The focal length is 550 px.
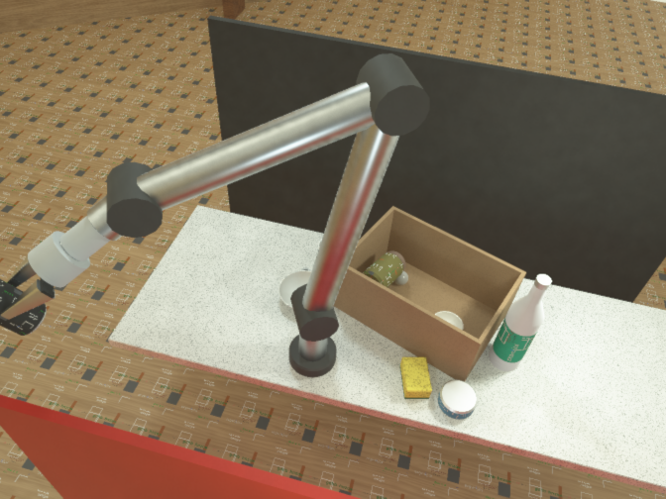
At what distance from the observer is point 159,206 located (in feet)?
2.935

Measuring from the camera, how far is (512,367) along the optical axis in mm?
1311

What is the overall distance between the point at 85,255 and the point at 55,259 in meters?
0.047

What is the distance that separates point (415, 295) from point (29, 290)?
920mm

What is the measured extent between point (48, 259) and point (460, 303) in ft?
3.245

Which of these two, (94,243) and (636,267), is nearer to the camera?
(94,243)

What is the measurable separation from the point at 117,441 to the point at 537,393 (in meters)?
0.919

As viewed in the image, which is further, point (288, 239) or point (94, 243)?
point (288, 239)

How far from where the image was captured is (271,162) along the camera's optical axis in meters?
0.863

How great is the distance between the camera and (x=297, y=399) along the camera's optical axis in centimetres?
194.0

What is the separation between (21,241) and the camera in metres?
2.395

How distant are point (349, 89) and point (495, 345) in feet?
2.501

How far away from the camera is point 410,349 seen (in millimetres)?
1338

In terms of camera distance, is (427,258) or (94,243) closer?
(94,243)

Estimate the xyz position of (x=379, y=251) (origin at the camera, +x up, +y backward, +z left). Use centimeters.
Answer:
(-0.7, -151.3, -12.8)

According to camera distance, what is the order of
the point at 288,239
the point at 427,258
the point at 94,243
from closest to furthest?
1. the point at 94,243
2. the point at 427,258
3. the point at 288,239

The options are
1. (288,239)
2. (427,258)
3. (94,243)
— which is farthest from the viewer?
(288,239)

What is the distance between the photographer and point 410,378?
1252 millimetres

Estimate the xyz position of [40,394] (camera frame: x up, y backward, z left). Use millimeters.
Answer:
(-504, -1907, 1015)

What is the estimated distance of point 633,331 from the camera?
1.424 metres

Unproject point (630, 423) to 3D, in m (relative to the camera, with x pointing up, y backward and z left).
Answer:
(-0.398, -1.243, -0.682)

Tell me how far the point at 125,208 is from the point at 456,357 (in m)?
0.783

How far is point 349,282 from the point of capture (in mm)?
1327
